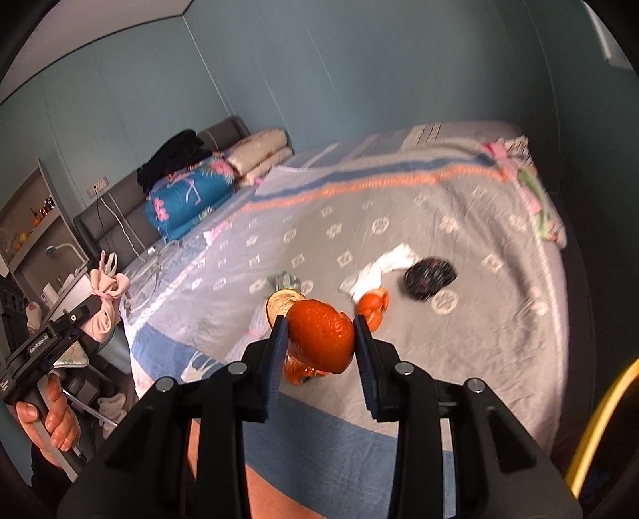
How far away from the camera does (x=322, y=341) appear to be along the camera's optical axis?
107 mm

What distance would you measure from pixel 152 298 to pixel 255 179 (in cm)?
116.7

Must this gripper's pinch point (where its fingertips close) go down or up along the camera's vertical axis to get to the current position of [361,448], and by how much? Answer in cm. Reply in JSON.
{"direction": "down", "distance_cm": 18.9}

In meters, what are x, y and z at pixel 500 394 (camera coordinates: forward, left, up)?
(0.199, -0.211, -0.160)

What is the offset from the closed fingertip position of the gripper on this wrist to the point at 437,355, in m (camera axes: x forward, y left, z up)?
(0.160, -0.156, -0.095)

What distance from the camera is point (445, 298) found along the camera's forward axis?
353 millimetres

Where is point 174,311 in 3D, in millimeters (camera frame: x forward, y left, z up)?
(682, 478, -169)

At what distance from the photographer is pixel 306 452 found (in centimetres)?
24.1

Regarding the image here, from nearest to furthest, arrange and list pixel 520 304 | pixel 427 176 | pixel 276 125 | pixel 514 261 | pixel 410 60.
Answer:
pixel 520 304, pixel 514 261, pixel 427 176, pixel 410 60, pixel 276 125

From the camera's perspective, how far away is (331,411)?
0.283 metres

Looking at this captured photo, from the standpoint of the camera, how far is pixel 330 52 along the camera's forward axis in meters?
1.249

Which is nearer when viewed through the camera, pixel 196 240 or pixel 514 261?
pixel 514 261

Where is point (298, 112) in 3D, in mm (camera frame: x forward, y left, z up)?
(1771, 198, 1210)

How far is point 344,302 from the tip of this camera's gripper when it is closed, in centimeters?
32.3

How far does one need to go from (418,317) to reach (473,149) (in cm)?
57.3

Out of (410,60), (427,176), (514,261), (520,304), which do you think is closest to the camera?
(520,304)

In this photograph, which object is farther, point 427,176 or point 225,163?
point 225,163

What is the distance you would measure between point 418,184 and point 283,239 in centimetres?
42.3

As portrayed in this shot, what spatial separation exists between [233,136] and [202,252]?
1.702 metres

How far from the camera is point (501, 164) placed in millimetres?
507

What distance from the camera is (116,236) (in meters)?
1.374

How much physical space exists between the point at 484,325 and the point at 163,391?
0.363 meters

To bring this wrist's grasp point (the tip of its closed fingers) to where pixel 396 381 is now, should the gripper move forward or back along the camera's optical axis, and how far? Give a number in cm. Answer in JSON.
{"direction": "back", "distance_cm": 5.6}

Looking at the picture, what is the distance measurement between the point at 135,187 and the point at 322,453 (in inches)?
82.59

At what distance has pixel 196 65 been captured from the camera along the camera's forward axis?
1.725 metres

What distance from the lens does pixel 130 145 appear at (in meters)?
1.476

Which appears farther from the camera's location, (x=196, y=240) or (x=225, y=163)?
(x=225, y=163)
